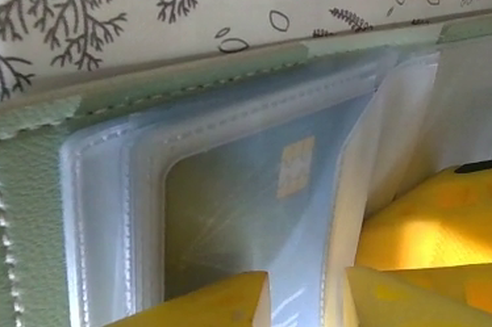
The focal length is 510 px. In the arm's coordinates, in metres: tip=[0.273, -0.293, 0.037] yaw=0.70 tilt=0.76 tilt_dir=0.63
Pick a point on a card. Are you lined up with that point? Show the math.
Card: at (228, 200)
Going straight down, the gripper lands at: (273, 266)
Gap right in the image ≈ -0.009 m
Gap up in the image ≈ 0.022 m
Image right, in the arm's axes = (cos(yaw), sin(yaw)) = (cos(0.70), sin(0.70)) = (0.765, 0.644)
Image up, in the arm's axes = (-sin(yaw), cos(yaw)) = (-0.644, 0.765)
Move = gap right × image right + gap up × image up = -0.009 × (0.765, 0.644) + 0.022 × (-0.644, 0.765) = (-0.021, 0.011) m
Target = tip + move = (0.273, -0.293) + (-0.021, 0.011) = (0.252, -0.282) m
Distance to move = √((-0.021)² + 0.011²) = 0.024 m
Lined up (within 0.02 m)? 0.024 ≥ 0.02, so no
